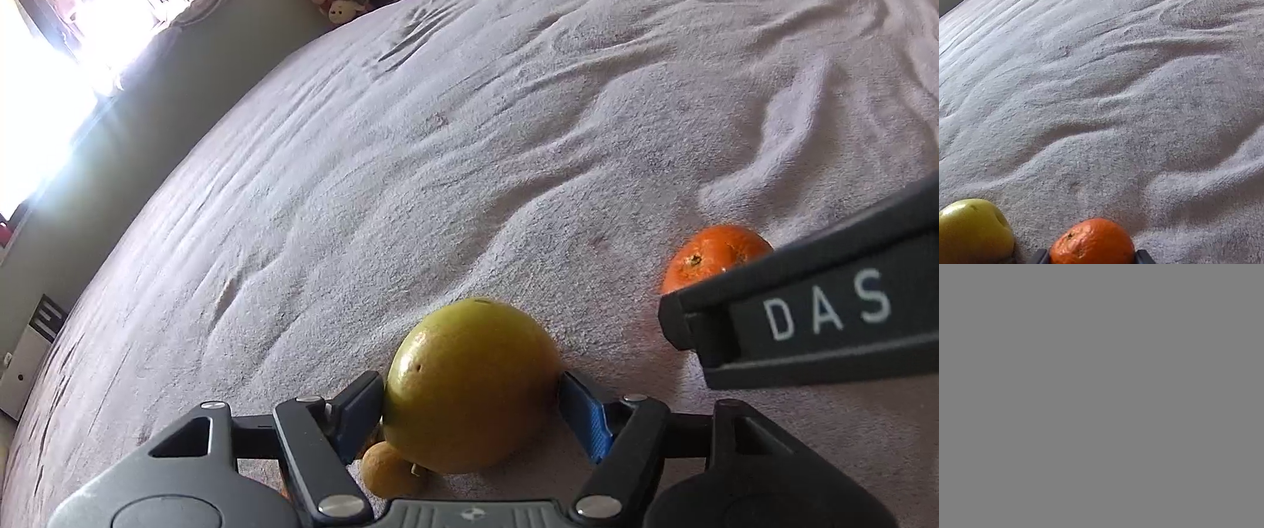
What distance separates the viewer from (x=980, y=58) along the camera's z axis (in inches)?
19.83

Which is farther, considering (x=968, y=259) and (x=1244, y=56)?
(x=1244, y=56)

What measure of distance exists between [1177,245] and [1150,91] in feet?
0.445

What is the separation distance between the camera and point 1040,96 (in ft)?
1.029

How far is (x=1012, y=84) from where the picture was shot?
0.366 metres

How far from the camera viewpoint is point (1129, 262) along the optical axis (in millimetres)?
125

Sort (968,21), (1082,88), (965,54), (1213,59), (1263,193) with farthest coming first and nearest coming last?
(968,21)
(965,54)
(1082,88)
(1213,59)
(1263,193)

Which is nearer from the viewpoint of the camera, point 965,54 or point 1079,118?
point 1079,118

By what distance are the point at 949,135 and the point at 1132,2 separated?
30.2 centimetres

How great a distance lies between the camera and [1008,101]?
339 mm

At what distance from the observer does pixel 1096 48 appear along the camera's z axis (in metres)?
0.338

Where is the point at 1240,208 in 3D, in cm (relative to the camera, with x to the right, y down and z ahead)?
(7.9, 4.1, 15.8)

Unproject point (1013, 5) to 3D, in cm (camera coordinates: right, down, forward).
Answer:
(-21.1, -32.2, 70.0)

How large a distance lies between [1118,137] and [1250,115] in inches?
3.92

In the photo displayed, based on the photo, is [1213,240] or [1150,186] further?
[1150,186]

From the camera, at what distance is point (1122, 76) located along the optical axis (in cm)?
28.4

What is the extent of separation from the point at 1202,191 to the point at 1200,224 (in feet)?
0.067

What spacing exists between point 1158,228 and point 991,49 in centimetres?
45.5

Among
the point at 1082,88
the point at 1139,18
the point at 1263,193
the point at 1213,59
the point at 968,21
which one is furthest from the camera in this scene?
the point at 968,21

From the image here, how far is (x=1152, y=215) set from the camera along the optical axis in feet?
0.588

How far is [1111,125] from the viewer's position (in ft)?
0.804

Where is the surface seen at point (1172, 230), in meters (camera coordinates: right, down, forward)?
(0.041, 0.056, 0.167)

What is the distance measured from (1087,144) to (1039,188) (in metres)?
0.050
